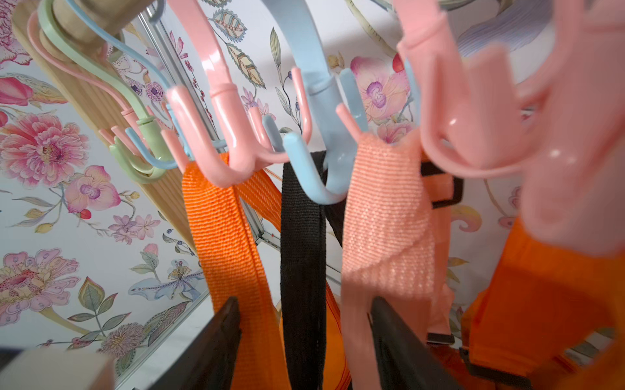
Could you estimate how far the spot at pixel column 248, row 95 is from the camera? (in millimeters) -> 458 millimeters
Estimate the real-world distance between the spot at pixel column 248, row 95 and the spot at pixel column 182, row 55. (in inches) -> 8 inches
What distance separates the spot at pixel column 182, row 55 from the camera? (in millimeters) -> 513 millimeters
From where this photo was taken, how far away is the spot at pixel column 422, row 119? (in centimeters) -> 7 centimeters
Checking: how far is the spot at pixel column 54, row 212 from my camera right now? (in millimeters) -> 447 millimeters
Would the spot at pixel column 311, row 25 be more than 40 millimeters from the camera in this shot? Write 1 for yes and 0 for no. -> 1
